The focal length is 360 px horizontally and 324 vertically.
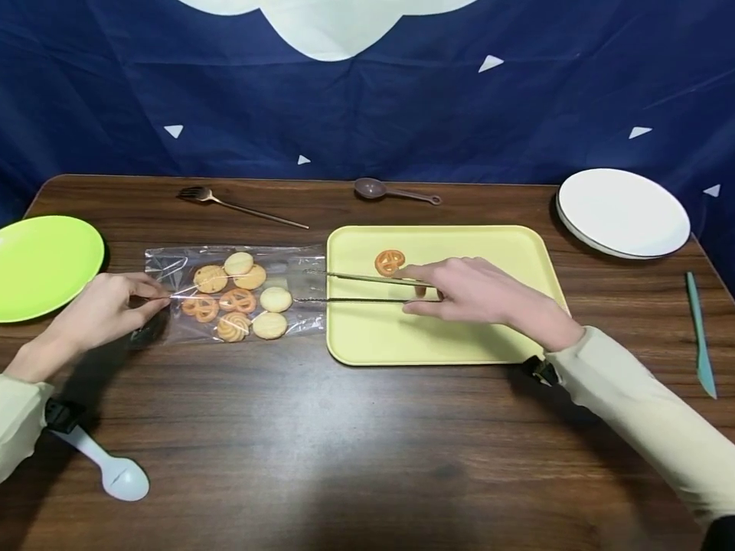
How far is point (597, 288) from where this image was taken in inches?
20.08

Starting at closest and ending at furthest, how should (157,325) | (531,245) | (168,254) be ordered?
1. (157,325)
2. (168,254)
3. (531,245)

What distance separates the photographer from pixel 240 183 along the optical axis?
564mm

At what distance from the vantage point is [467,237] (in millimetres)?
540

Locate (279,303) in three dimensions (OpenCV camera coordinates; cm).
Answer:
(-11.4, 4.0, 45.9)

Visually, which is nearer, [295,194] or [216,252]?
[216,252]

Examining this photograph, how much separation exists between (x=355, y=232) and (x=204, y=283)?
22.0cm

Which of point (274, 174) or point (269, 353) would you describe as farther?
point (274, 174)

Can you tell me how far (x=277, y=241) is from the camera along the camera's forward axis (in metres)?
0.51

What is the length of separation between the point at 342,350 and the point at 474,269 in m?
0.18

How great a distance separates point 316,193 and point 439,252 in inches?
8.55

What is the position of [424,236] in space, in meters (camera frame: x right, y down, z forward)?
(0.083, -0.065, 0.537)

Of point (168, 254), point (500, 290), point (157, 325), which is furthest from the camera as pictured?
point (168, 254)

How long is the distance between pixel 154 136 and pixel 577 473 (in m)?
0.68

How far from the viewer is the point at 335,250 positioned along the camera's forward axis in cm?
50.2

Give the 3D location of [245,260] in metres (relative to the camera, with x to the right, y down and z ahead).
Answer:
(-0.168, -0.022, 0.486)

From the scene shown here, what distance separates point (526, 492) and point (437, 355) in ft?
0.55

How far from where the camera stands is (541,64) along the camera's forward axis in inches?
16.58

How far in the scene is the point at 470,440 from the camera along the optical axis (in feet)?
1.31

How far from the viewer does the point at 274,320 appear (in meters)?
0.45

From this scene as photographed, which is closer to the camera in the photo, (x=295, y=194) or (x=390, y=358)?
(x=390, y=358)

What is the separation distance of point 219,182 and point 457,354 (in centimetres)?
45.6

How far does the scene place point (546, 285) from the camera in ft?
1.62
